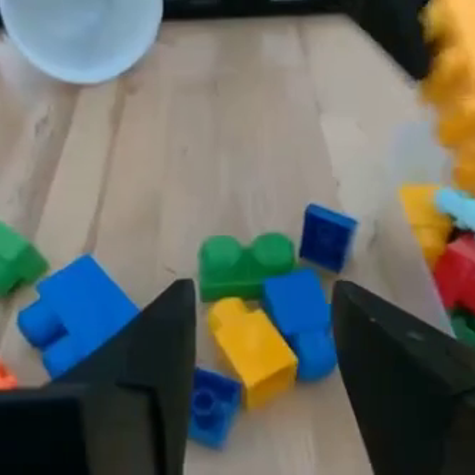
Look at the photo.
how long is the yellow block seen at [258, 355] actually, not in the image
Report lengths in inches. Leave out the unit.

2.3

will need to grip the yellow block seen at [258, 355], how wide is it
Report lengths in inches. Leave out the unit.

1.2

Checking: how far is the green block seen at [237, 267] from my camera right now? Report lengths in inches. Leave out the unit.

11.3

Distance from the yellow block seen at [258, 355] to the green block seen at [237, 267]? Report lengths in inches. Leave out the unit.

2.4

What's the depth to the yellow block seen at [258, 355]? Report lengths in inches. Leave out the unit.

9.6

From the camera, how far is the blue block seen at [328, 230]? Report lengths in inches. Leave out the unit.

11.7

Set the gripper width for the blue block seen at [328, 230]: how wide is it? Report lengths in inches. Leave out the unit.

1.2

